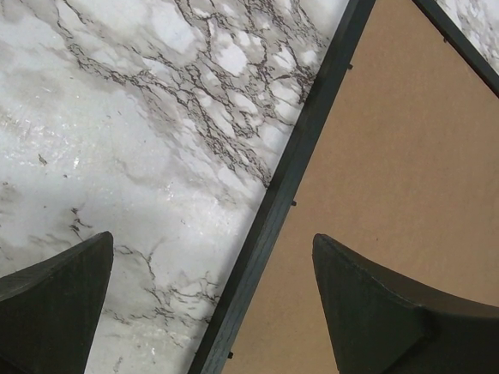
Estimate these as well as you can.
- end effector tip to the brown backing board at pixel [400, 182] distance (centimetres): 22.0
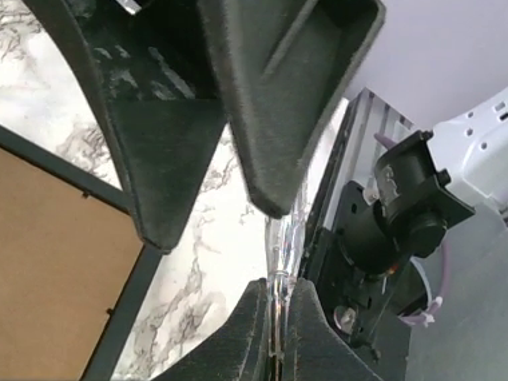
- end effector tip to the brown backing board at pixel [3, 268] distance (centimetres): 26.2
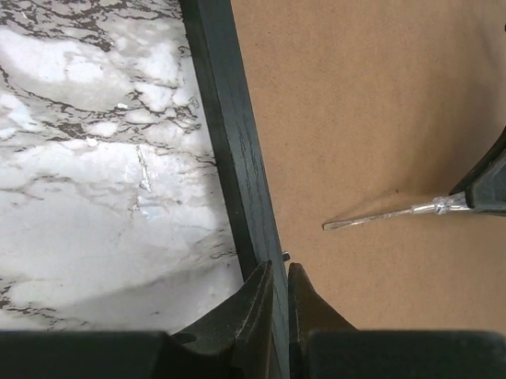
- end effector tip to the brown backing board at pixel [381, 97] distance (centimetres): 12.7
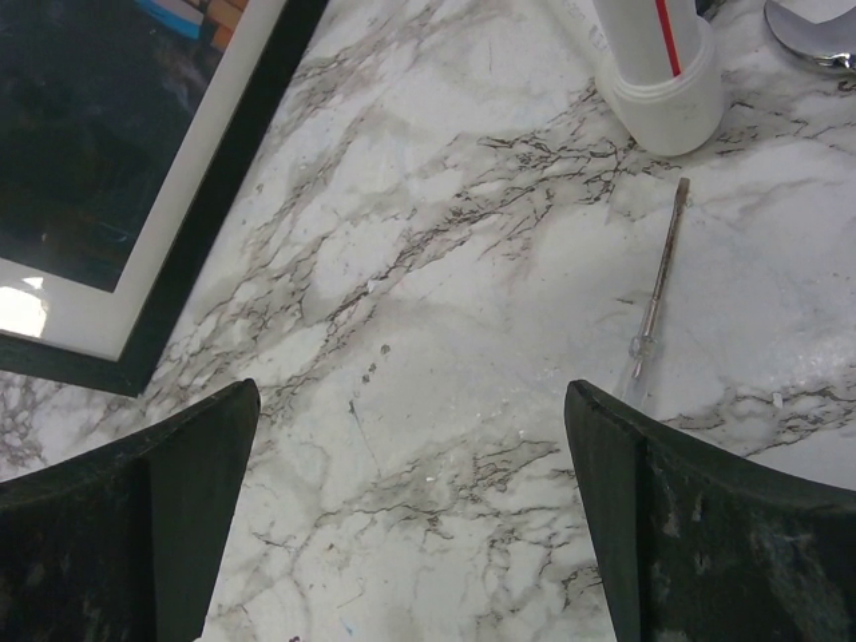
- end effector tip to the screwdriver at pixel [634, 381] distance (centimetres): 9.9
